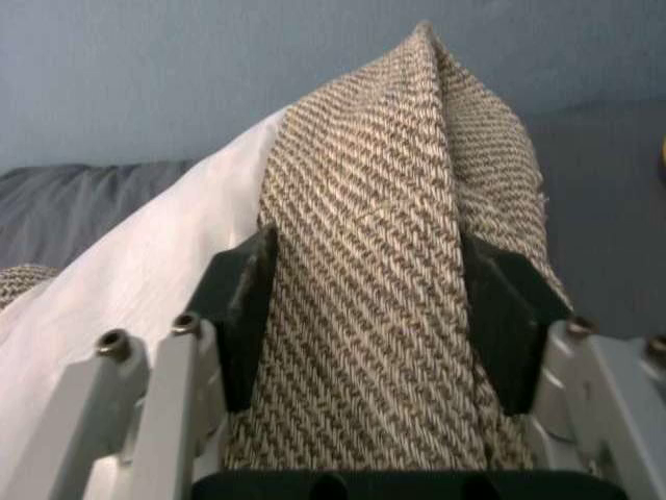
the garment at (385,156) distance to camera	13 centimeters.
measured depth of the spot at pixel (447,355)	10 centimeters.
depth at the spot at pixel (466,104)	17 centimeters.
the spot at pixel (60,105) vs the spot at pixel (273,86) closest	The spot at pixel (273,86).
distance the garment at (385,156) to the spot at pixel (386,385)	6 centimeters.
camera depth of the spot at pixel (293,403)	11 centimeters.
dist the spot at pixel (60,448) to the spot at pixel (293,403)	6 centimeters.
